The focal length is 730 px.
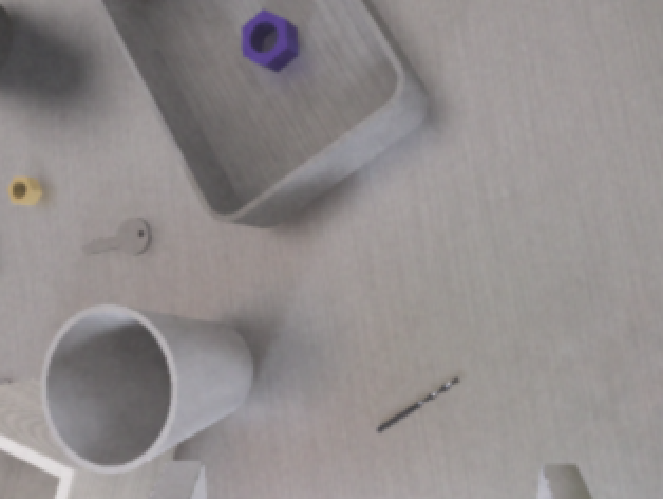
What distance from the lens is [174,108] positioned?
0.392m

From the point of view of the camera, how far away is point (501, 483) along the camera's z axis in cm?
33.4

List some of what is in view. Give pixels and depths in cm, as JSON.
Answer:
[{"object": "tray", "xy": [203, 66], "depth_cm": 40.9}, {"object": "cup", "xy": [129, 383], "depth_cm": 38.0}, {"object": "nut", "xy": [258, 34], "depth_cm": 38.8}, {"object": "key", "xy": [125, 237], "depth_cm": 42.3}]

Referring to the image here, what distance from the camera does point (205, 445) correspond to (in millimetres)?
399

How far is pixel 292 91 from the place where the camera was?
0.386m

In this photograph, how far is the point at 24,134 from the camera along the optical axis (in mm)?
462
